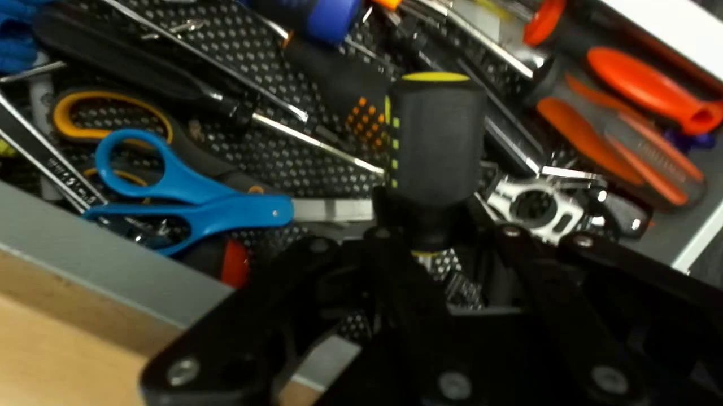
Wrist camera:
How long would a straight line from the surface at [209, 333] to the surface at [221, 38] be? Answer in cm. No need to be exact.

21

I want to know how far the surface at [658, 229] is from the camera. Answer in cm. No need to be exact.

31

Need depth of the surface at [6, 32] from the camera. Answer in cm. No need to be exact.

22

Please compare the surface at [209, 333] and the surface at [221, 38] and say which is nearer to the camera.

surface at [209, 333]

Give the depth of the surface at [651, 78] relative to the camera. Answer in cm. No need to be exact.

25

